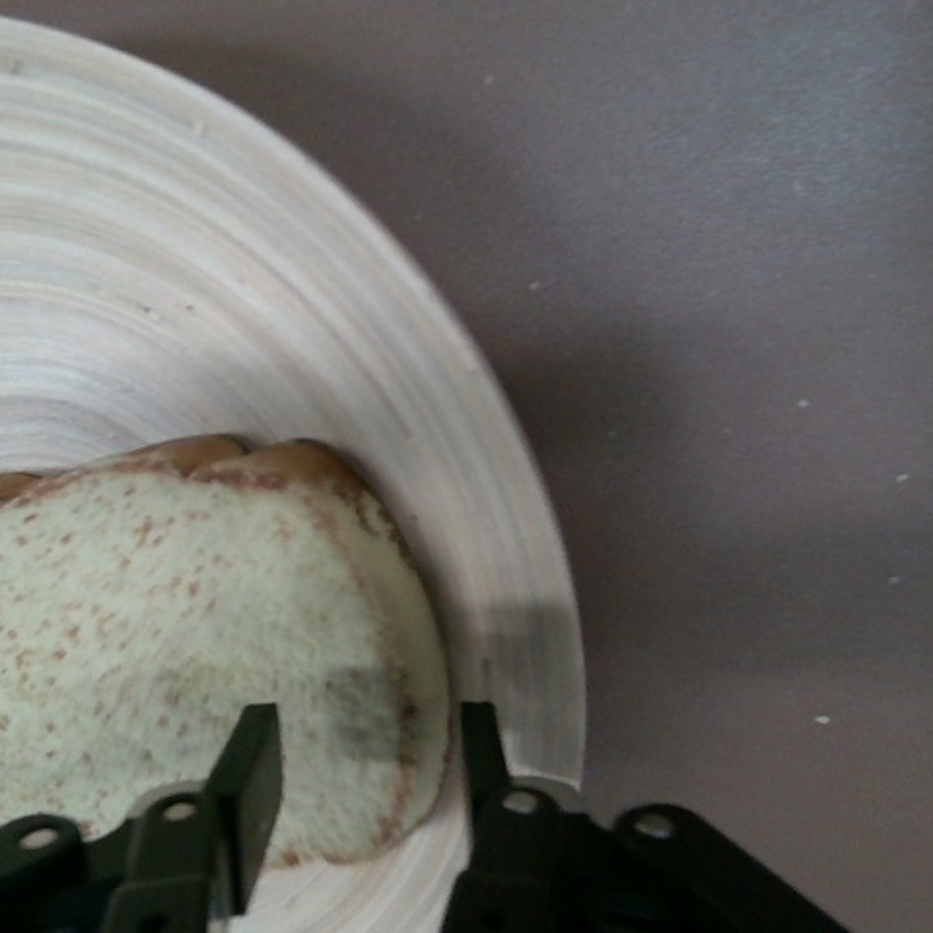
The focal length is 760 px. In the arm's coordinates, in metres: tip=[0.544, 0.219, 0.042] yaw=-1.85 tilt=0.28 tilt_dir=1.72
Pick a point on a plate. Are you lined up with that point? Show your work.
Plate: pixel (65, 261)
Where the gripper would land: (376, 726)
Gap right in the picture ≈ -0.079 m
Gap up in the picture ≈ 0.103 m
Picture right, in the arm's axes = (cos(yaw), sin(yaw)) = (cos(-1.85), sin(-1.85)) = (-0.276, -0.961)
Picture up, in the arm's axes = (-sin(yaw), cos(yaw)) = (0.961, -0.276)
Move = gap right · picture right + gap up · picture up = -0.079 · (-0.276, -0.961) + 0.103 · (0.961, -0.276) = (0.121, 0.047) m
Target = tip + move = (0.544, 0.219) + (0.121, 0.047) = (0.665, 0.266) m
Length of the move = √(0.121² + 0.047²) = 0.130 m
Lined up (within 0.02 m)? 0.130 ≥ 0.02, so no
